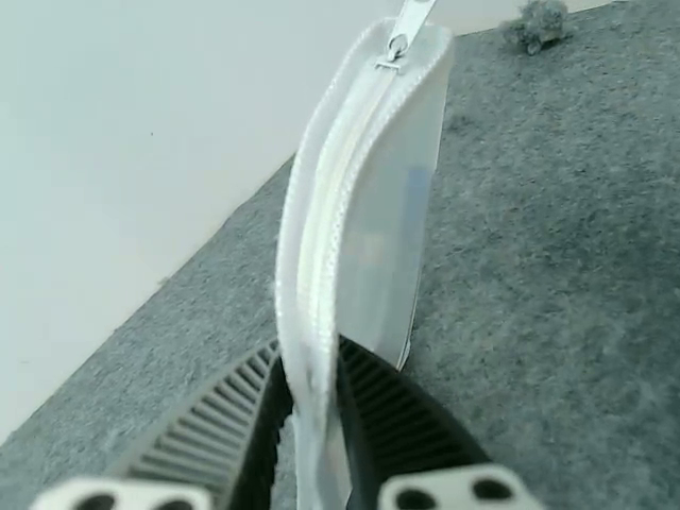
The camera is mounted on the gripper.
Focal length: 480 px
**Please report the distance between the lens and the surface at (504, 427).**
23.1 cm

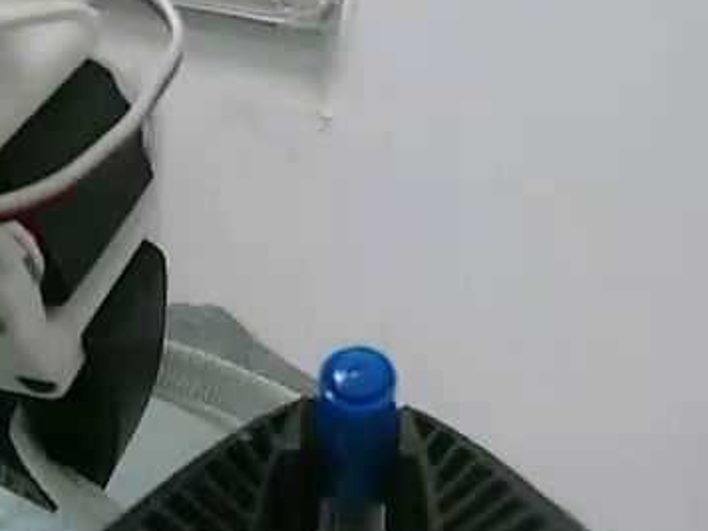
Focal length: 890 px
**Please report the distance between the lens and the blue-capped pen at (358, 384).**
12.2 cm

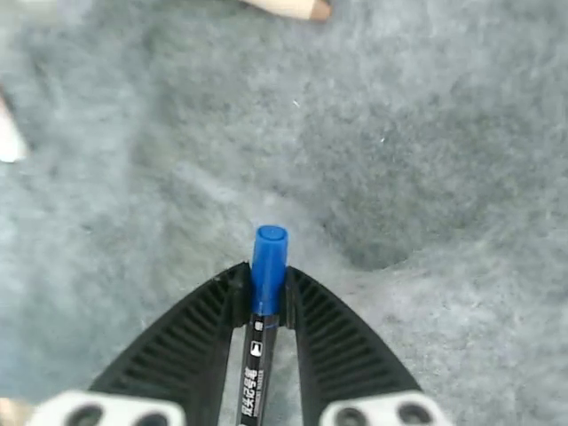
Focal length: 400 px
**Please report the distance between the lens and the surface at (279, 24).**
14.1 cm

